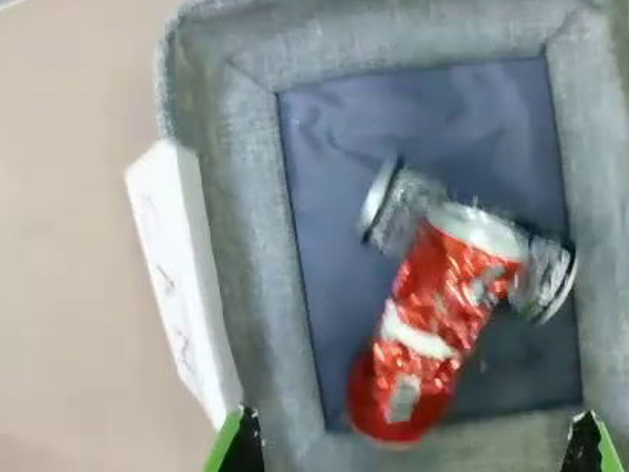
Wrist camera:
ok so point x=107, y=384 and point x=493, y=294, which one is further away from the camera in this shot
point x=107, y=384
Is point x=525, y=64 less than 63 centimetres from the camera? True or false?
true
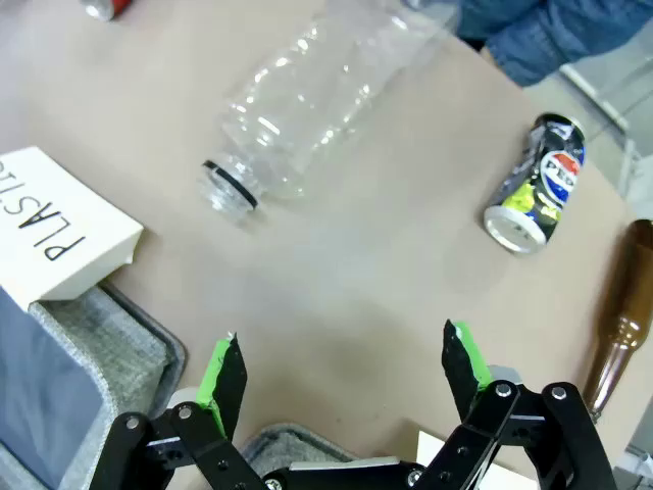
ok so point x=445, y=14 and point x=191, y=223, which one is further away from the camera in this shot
point x=445, y=14
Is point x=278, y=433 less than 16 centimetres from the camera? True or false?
false
